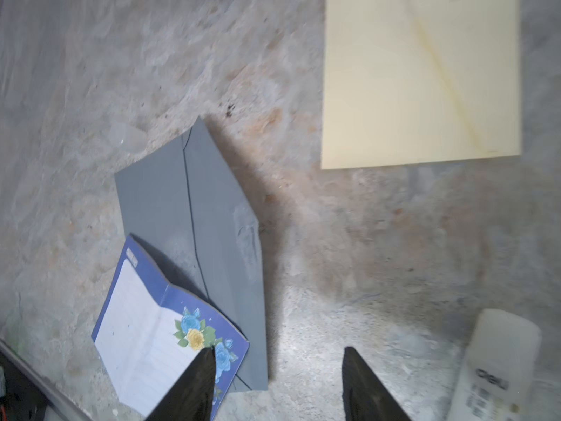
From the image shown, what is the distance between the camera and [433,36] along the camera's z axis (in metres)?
0.164

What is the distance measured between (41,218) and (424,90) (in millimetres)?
451

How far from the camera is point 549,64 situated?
0.142 metres

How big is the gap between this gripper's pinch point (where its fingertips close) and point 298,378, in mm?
98

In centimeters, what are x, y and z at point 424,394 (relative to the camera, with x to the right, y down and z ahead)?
(8.8, 10.6, 14.0)

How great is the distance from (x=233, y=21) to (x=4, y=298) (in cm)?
47.2

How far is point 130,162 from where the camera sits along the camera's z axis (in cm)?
25.7

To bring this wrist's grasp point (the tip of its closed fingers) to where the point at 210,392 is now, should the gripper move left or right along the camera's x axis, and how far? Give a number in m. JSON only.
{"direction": "left", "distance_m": 0.020}

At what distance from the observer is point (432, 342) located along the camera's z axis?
5.61 inches

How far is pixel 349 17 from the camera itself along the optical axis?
186mm

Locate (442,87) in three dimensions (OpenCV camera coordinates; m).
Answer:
(0.102, -0.072, 0.158)

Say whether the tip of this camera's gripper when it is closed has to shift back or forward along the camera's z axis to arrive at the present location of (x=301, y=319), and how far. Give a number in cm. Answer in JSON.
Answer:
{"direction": "forward", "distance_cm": 8.1}

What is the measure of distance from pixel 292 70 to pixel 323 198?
0.335 ft

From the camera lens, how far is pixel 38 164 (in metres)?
0.325

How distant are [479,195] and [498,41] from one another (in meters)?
0.086

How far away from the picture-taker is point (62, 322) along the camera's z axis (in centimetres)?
27.1

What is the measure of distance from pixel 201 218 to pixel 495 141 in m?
0.212

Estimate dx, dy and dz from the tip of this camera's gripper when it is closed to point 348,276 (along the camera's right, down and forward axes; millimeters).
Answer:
(51, -13, 73)

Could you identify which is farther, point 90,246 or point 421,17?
point 90,246

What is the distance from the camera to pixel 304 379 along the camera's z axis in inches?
6.50

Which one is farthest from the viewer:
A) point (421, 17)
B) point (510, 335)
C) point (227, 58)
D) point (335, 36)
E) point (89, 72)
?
point (89, 72)

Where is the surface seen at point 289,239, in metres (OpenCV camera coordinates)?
(0.006, 0.022, 0.182)

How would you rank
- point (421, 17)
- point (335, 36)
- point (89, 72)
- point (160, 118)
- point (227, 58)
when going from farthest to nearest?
point (89, 72) > point (160, 118) > point (227, 58) > point (335, 36) > point (421, 17)

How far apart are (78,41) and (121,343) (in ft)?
1.188

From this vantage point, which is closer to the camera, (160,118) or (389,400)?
(389,400)

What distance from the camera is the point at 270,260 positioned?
185 mm

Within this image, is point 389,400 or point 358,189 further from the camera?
point 358,189
